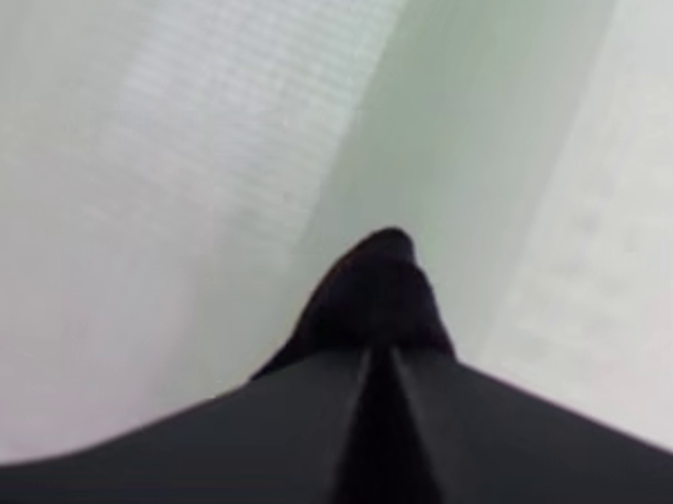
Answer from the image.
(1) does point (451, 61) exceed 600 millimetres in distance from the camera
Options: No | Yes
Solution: No
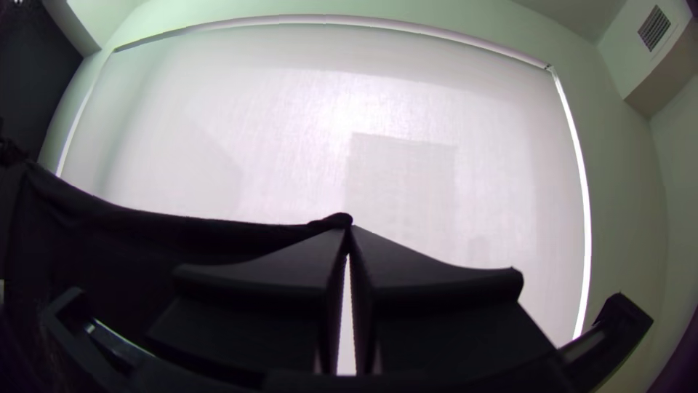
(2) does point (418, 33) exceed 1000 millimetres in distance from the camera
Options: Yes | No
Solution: No
